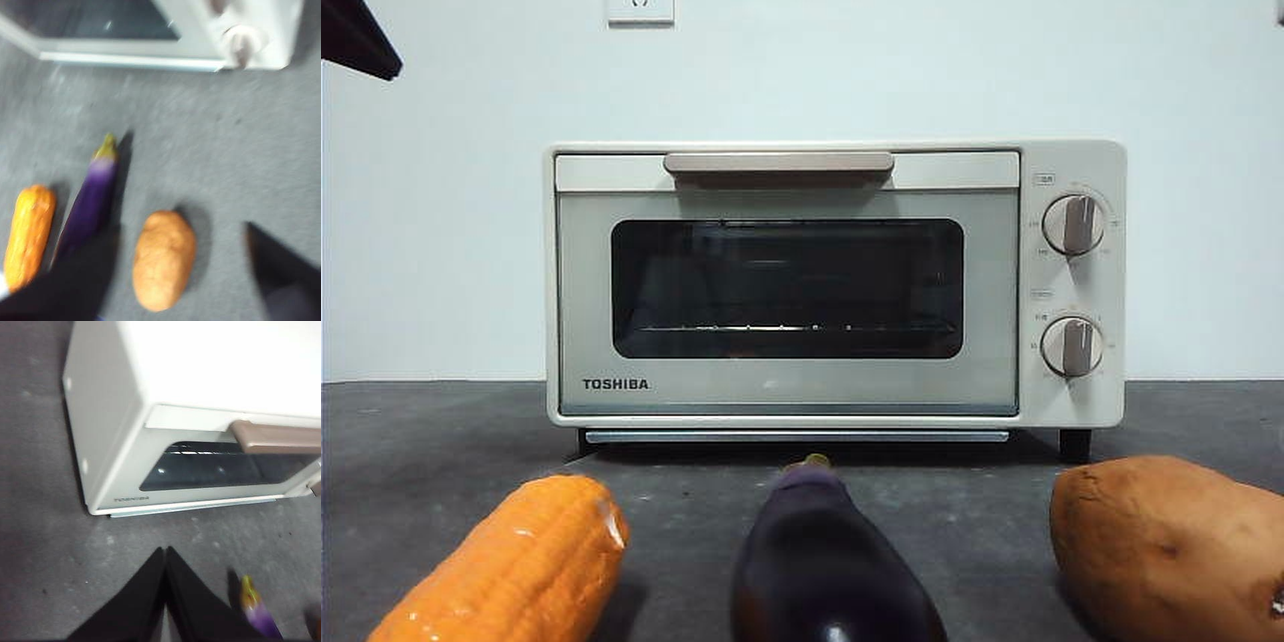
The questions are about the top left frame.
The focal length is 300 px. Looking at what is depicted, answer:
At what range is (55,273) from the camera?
0.281ft

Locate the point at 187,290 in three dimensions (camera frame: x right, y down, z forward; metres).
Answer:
(0.028, 0.133, 0.309)

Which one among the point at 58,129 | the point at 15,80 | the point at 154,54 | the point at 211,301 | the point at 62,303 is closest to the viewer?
the point at 62,303

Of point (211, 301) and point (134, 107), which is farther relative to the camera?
point (134, 107)

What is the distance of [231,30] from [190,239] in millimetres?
191

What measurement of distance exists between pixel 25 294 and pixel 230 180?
0.26 meters

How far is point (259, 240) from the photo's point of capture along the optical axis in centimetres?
9.8

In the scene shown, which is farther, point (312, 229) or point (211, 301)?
point (211, 301)

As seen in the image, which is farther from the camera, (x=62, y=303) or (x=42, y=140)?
(x=42, y=140)

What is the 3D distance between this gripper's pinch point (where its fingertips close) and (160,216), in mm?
175

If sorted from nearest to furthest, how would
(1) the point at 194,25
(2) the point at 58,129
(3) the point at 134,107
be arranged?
(1) the point at 194,25 → (3) the point at 134,107 → (2) the point at 58,129

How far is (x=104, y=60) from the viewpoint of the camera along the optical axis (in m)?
0.41

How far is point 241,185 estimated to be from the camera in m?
0.31

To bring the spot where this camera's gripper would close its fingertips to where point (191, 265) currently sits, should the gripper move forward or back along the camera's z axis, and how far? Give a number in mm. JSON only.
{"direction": "forward", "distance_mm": 170}

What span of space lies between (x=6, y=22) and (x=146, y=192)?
0.28 m

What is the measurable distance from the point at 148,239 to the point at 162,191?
0.08 m

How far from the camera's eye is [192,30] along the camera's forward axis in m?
0.28

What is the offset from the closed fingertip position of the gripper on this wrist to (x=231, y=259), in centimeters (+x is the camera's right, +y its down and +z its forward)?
(6.1, 6.9, 17.3)

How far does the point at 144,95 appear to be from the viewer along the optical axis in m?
0.40

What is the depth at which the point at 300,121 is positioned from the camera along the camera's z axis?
298 mm

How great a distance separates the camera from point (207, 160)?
33.5cm

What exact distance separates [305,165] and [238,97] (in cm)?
10.5

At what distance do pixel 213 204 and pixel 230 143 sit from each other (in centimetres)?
6.9

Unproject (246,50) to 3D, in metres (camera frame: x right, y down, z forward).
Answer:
(0.074, -0.094, 0.254)

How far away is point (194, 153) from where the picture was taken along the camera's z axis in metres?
0.34

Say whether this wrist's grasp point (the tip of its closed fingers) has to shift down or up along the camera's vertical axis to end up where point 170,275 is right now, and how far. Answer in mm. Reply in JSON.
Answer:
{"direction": "down", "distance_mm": 73}

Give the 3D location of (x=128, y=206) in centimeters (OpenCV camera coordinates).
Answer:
(-3.8, 5.5, 36.8)
